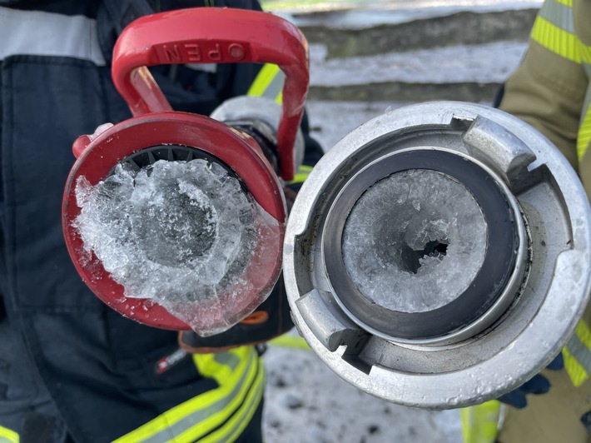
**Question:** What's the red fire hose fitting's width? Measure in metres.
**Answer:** 0.080 metres

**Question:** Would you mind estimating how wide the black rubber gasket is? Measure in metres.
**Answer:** 0.064 metres

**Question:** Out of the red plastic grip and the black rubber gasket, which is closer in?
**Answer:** the black rubber gasket

